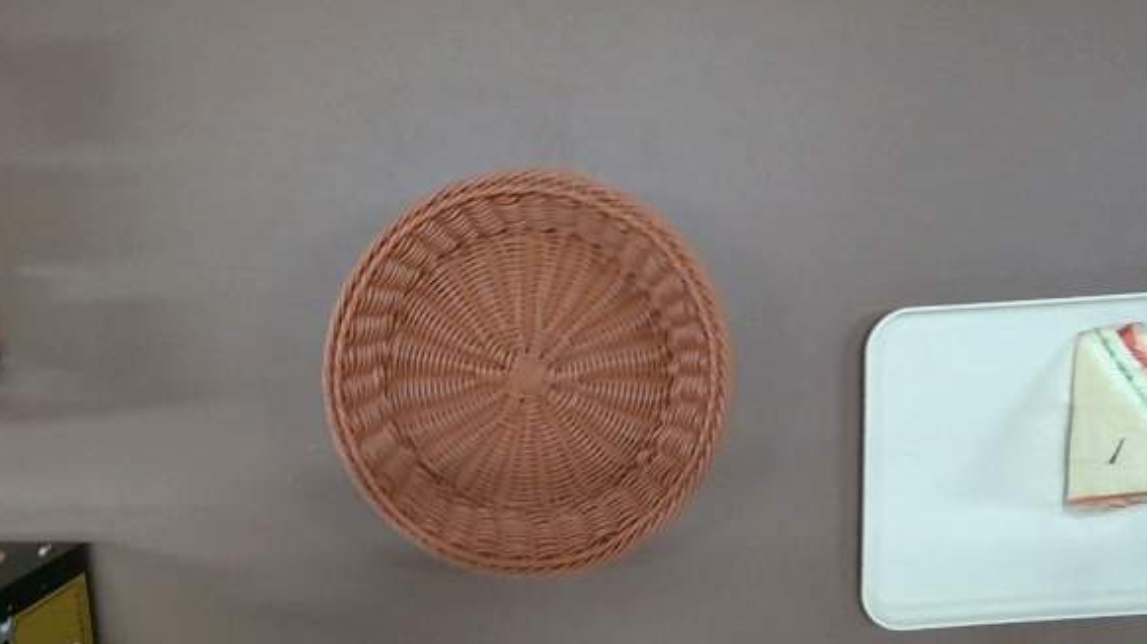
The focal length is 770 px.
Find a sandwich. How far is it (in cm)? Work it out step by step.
Location: (1112, 415)
Opposite edges: (1110, 326), (1110, 508)
Span in the image = 508 - 326 = 182 px
Physical span ≈ 14.2 cm
Depth = focal length * physical span / span in the image = 770 * 14.2 / 182 = 60.1 cm
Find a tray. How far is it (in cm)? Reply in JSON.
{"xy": [958, 483], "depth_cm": 61.7}
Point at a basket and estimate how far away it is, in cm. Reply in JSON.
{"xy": [526, 370], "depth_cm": 58.8}
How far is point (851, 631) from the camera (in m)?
0.64
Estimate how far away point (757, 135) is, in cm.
57.1
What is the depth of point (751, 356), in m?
0.60
